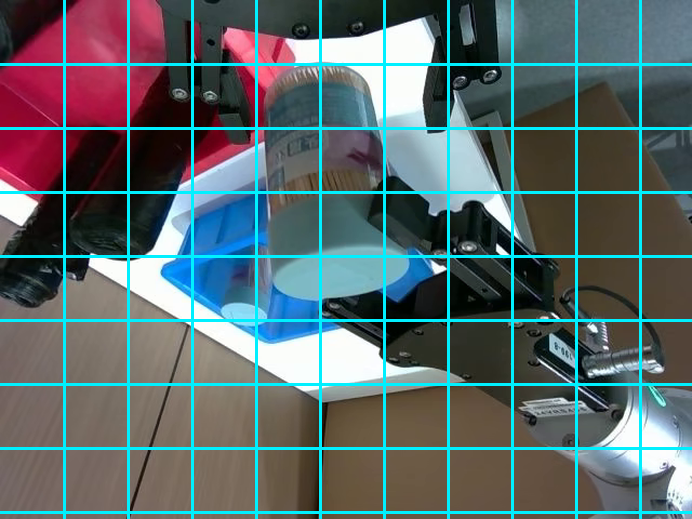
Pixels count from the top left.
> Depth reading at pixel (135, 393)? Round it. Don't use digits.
fifty-seven centimetres
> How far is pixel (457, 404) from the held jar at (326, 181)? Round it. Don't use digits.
seventy-three centimetres
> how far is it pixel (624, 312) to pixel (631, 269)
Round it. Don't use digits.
eight centimetres
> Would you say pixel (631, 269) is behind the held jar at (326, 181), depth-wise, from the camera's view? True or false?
true
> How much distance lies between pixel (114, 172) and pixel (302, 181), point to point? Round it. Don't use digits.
sixteen centimetres
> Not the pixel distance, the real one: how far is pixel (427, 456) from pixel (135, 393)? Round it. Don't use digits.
forty-nine centimetres
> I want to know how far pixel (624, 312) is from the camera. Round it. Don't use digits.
sixty-eight centimetres
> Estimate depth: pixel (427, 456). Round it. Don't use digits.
seventy-five centimetres
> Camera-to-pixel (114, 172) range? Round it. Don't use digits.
twenty-four centimetres
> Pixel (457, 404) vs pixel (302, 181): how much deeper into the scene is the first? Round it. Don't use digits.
sixty-four centimetres
